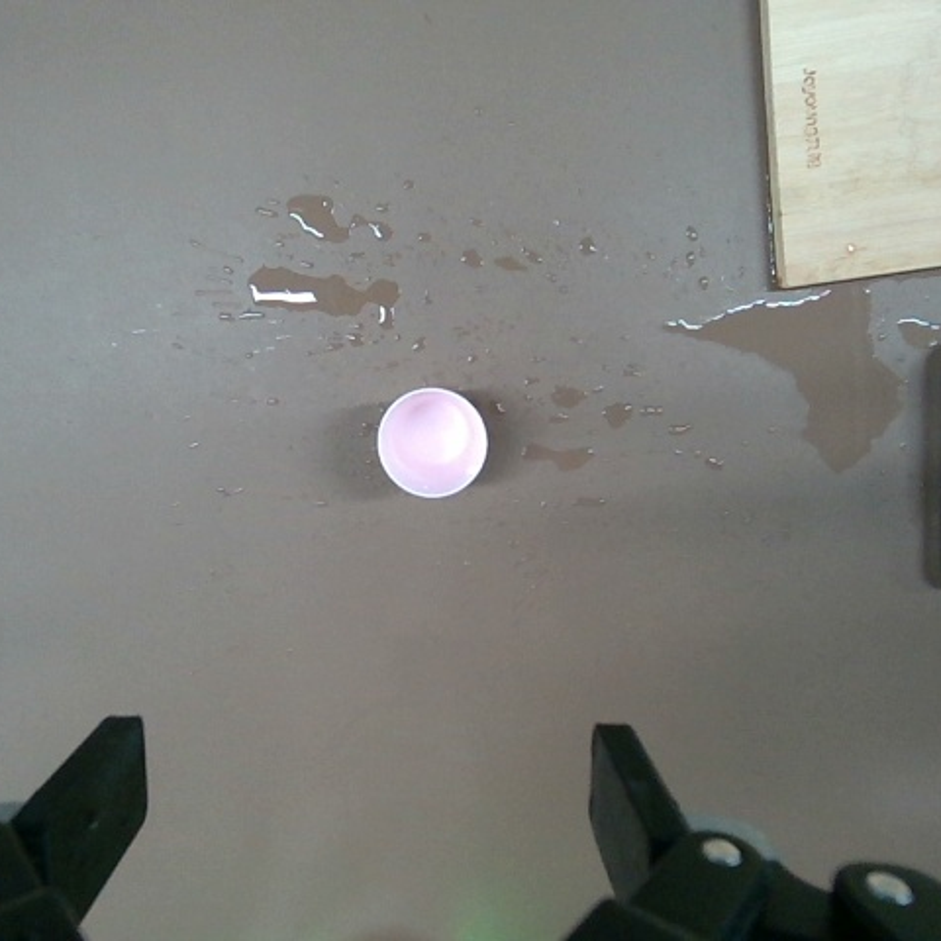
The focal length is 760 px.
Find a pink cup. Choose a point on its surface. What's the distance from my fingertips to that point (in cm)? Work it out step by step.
Where the fingertips would meet: at (370, 766), depth ≈ 16.4 cm
Pink cup: at (432, 442), depth ≈ 58.3 cm
Ahead = object depth − fingertip depth = 58.3 − 16.4 = 41.9 cm
Right of the fingertips ≈ 2.1 cm
Down from the fingertips ≈ -9.0 cm
Distance = √(ahead² + right² + down²) = √(41.9² + 2.1² + (-9.0)²) = 42.9 cm
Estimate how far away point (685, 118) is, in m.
0.569
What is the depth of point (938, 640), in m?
0.639
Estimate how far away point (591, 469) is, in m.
0.617
